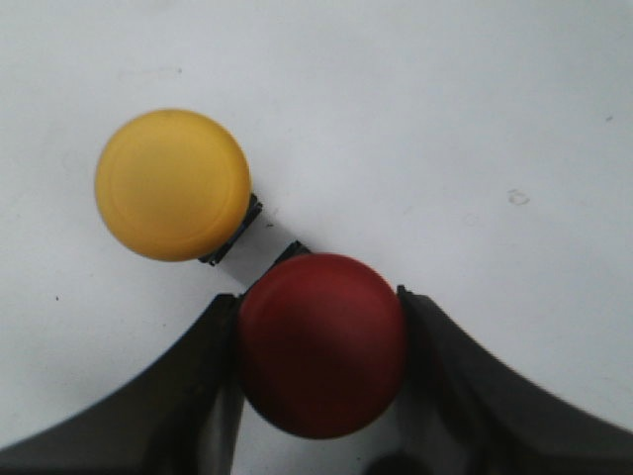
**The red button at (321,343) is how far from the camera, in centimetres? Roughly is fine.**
approximately 11 cm

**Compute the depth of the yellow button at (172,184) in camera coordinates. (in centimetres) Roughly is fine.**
approximately 12 cm

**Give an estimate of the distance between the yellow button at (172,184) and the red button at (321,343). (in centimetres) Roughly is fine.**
approximately 5 cm

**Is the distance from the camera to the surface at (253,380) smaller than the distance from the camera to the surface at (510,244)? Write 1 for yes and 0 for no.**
1

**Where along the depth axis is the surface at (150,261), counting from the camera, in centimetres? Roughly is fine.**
approximately 19 cm

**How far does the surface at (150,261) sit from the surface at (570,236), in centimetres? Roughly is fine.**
approximately 18 cm

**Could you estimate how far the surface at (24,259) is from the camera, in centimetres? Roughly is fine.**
approximately 19 cm

